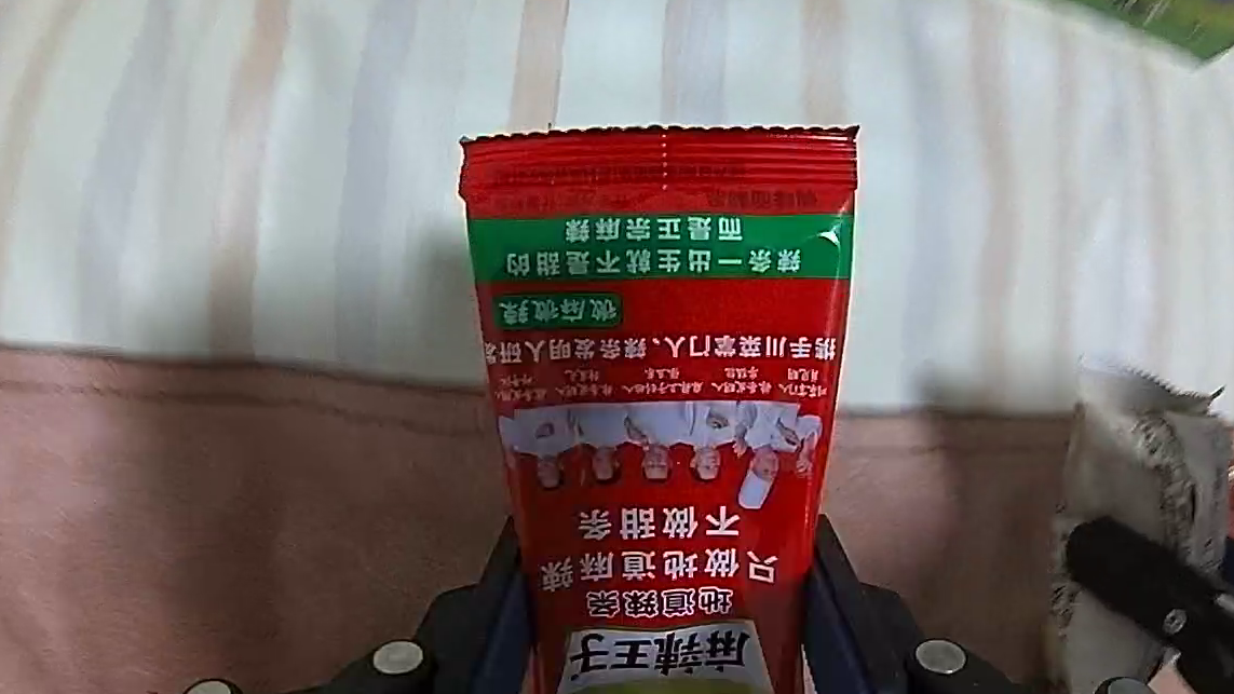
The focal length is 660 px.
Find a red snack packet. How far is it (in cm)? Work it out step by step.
Pixel: (660, 402)
Opposite edges: (505, 467), (826, 467)
Span in the image = 826 − 505 = 321 px
Real span ≈ 4.5 cm
Depth = focal length × real span / span in the image = 660 × 4.5 / 321 = 9.3 cm
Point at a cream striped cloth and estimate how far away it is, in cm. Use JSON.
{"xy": [228, 110], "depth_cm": 16.3}
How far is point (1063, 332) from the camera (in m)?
0.200
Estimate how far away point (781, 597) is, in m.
0.092
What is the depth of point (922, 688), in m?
0.069
